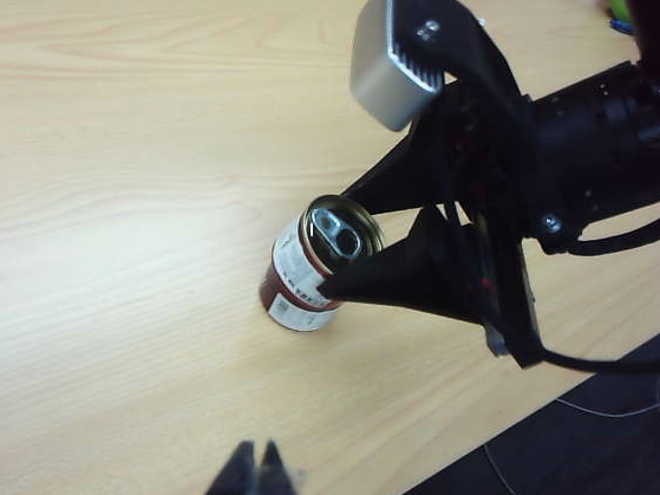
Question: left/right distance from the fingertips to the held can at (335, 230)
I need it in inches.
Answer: right: 0.9 inches

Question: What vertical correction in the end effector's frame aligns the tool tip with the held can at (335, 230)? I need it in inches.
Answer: down: 2.3 inches

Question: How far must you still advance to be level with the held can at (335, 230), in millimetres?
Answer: 204 millimetres

